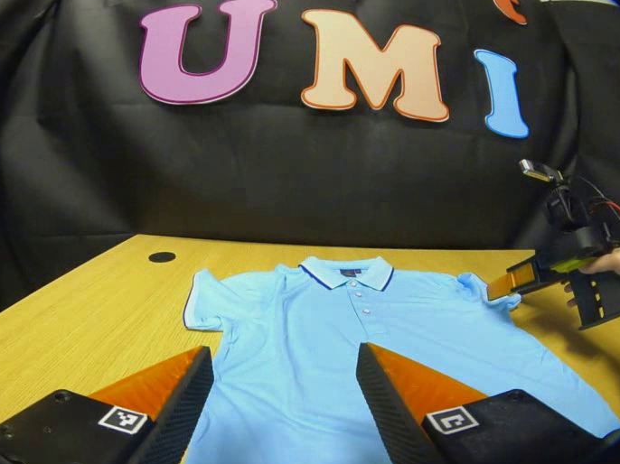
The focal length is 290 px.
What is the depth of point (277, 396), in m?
0.21
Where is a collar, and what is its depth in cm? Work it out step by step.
Position in the image: (375, 274)
Opposite edges: (308, 273), (392, 273)
Span in the image = 392 - 308 = 84 px
Actual span ≈ 14.4 cm
Distance from the camera = focal length × actual span / span in the image = 290 × 14.4 / 84 = 49.7 cm
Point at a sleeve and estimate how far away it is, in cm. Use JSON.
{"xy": [227, 301], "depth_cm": 38.0}
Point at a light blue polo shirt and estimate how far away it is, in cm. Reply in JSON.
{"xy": [303, 333], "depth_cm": 31.8}
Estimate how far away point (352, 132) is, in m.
0.56
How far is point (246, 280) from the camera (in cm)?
44.7
